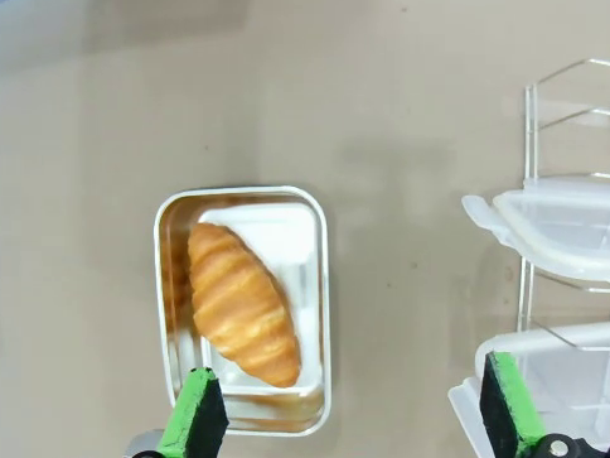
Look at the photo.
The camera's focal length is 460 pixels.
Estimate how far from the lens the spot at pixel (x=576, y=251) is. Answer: 19.2 cm
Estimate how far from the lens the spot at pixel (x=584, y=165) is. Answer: 32.7 cm
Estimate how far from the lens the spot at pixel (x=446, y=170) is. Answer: 34.6 cm
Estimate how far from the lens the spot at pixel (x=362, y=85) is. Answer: 35.2 cm
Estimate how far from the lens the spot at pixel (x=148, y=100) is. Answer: 37.9 cm
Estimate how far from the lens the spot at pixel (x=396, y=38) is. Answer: 34.5 cm
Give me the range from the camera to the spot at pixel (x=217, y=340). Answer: 33.9 cm
